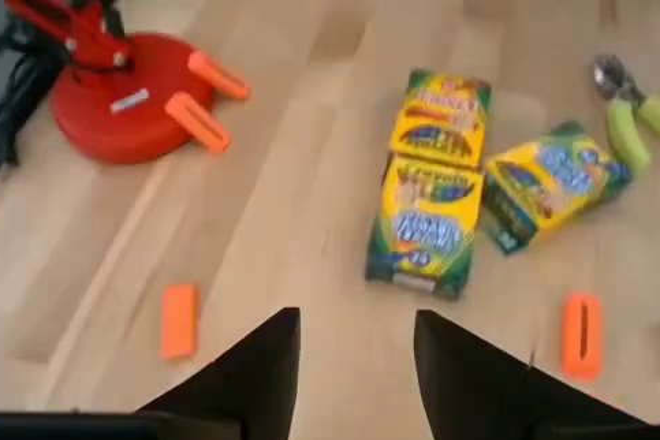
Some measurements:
Is the box at pixel (421,241)'s width bigger than 10 cm?
=> No
